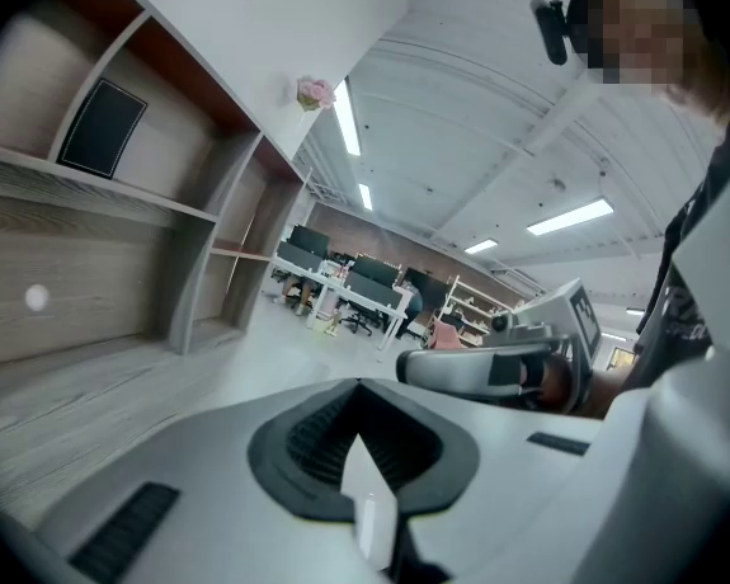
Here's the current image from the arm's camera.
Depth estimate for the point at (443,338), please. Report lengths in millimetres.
2161 mm.
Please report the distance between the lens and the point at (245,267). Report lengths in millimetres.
516 mm.
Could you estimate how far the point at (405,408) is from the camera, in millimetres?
75 mm.
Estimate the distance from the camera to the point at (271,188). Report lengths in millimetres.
503 mm.
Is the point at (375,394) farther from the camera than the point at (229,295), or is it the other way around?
The point at (229,295).
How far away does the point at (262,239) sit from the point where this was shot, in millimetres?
515 mm.
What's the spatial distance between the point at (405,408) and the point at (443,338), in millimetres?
2334 mm.
